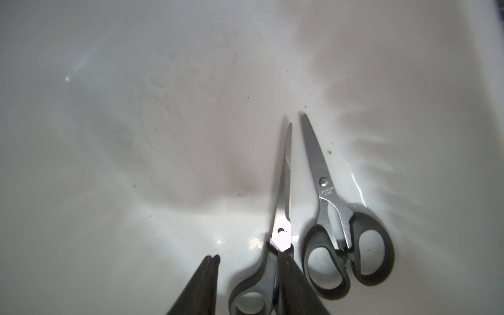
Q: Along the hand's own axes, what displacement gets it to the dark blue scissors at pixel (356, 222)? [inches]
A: Right by 2.7 in / up by 0.2 in / forward by 0.9 in.
